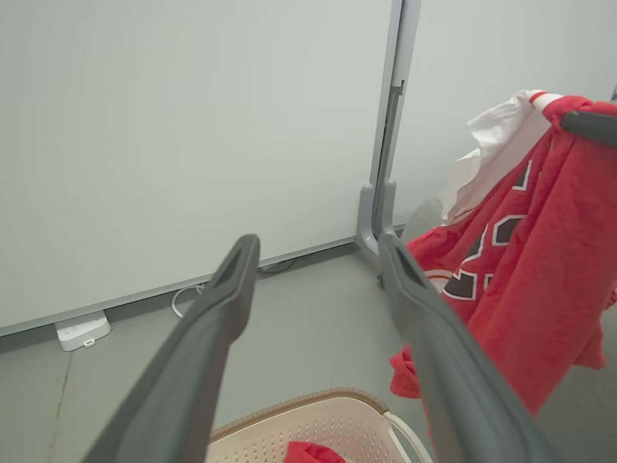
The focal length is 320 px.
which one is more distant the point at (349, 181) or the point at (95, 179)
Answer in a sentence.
Comparing the point at (349, 181) with the point at (95, 179), the object at greater depth is the point at (349, 181).
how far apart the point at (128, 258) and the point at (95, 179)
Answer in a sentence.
distance from the point at (128, 258) to the point at (95, 179) is roughly 17.9 centimeters
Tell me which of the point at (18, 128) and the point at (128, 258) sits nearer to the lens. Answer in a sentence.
Comparing how far the point at (18, 128) and the point at (128, 258) are from the camera, the nearer is the point at (18, 128).
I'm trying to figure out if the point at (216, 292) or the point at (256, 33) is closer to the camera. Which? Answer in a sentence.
Comparing how far the point at (216, 292) and the point at (256, 33) are from the camera, the nearer is the point at (216, 292).
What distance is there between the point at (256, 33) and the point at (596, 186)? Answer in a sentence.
The point at (596, 186) lies at a distance from the point at (256, 33) of about 58.8 centimeters.
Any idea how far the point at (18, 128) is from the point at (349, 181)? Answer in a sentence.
The point at (18, 128) and the point at (349, 181) are 65.3 centimeters apart.
